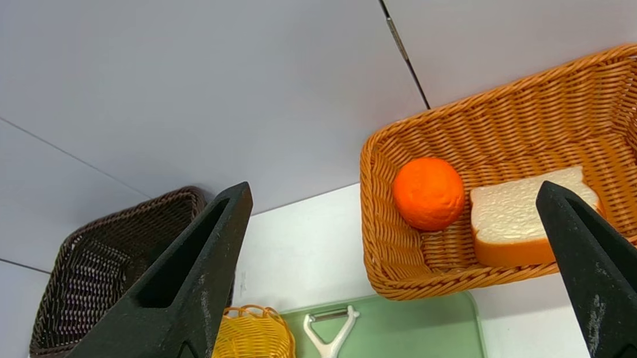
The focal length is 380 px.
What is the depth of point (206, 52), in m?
0.337
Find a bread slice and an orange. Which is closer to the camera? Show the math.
Bread slice: at (512, 245), depth: about 28.5 cm
Orange: at (428, 182), depth: about 37.0 cm
Compare the depths: 28.5 < 37.0
Answer: bread slice
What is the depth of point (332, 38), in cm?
32.8
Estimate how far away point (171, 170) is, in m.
0.488
